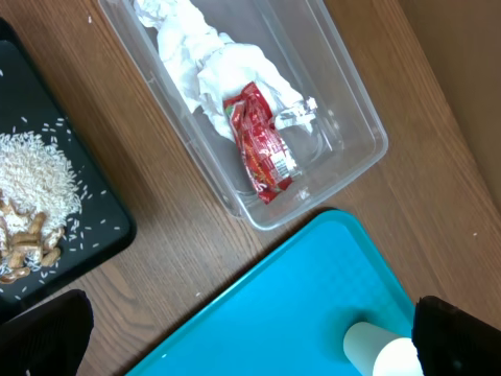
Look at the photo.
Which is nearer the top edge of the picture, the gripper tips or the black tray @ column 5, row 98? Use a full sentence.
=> The black tray @ column 5, row 98 is nearer the top of the picture than the gripper tips.
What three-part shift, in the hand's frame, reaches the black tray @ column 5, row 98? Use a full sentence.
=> Reaching the black tray means the fingers travel 10.4 inches left, 0.0 inches up and 11.5 inches forward.
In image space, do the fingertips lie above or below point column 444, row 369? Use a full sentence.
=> In the image, the fingertips are above point column 444, row 369.
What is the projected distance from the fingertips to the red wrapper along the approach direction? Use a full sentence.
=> The forward distance from the fingertips along the gripper's pointing direction to the red wrapper is 11.8 inches.
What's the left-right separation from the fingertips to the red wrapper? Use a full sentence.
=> The lateral move that lines the hand up with the red wrapper is 0.7 inches right.
